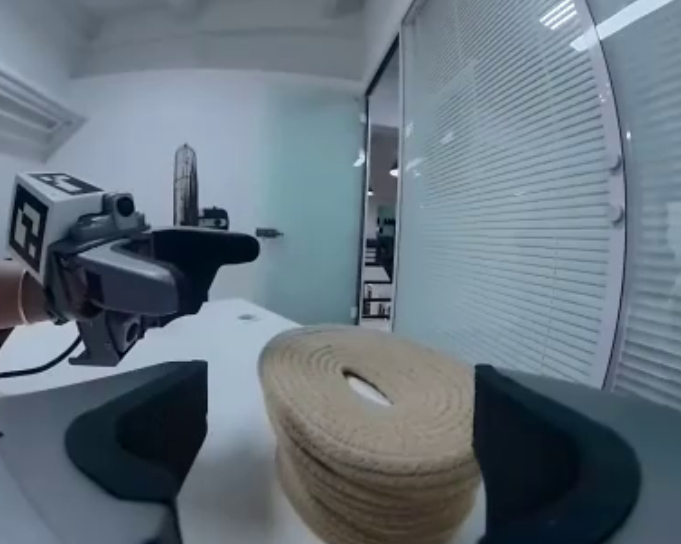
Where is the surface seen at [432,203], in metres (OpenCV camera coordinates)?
(0.393, -0.286, 1.100)

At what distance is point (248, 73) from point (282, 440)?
266.6 cm

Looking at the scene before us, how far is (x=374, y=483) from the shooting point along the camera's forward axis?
0.135 metres

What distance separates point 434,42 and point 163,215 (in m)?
2.285

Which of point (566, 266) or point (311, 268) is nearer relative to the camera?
point (566, 266)

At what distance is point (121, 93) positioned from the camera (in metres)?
1.786

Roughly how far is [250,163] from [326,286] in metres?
1.204

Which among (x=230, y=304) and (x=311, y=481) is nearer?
(x=311, y=481)

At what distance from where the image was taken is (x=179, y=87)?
1877 millimetres

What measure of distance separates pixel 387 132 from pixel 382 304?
159.0 cm

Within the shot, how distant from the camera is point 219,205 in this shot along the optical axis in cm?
206.1

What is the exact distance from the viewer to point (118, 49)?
1.708 m

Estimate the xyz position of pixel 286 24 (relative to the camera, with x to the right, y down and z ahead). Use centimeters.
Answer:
(-53.1, -234.3, 196.1)

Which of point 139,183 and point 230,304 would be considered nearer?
point 230,304

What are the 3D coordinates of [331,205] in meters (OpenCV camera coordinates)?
(-0.075, -0.553, 2.216)

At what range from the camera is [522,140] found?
1.947 feet

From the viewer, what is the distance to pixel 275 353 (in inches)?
9.22

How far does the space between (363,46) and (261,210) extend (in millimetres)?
1848

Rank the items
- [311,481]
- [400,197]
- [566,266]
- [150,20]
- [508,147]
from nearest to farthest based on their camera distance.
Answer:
[311,481] < [566,266] < [508,147] < [400,197] < [150,20]

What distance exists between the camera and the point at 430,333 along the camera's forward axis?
1.120 meters

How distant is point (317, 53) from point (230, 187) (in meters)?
1.500

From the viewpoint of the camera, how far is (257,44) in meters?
1.949

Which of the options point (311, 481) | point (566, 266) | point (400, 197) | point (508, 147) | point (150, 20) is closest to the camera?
point (311, 481)
